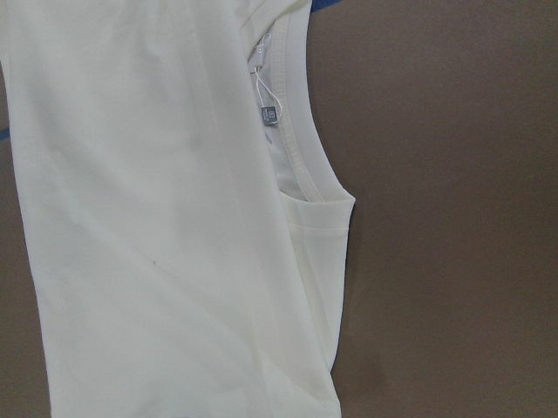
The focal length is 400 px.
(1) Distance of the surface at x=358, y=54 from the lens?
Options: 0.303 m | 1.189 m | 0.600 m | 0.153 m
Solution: 0.303 m
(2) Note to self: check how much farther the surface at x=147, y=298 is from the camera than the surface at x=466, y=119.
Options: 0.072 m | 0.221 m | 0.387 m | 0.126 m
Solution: 0.072 m
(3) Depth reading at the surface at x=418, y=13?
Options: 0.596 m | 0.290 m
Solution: 0.290 m
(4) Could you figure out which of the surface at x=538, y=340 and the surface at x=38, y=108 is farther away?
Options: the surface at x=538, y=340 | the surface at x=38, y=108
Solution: the surface at x=38, y=108
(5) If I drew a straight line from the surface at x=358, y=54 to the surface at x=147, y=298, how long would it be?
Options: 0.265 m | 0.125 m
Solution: 0.265 m
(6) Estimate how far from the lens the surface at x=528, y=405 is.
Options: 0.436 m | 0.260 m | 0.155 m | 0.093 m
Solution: 0.260 m
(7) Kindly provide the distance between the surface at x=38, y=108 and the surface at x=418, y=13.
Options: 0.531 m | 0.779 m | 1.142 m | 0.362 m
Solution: 0.362 m
